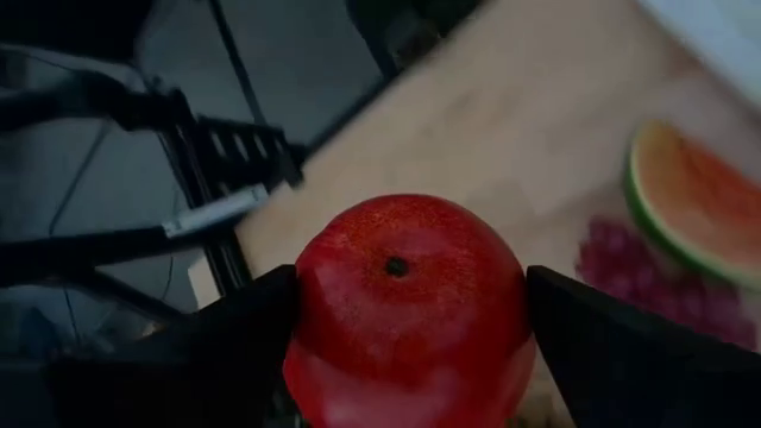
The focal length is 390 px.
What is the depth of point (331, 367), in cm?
9.0
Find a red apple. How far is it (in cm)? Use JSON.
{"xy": [410, 357], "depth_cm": 8.7}
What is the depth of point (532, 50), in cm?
34.5
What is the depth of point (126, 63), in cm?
261.9
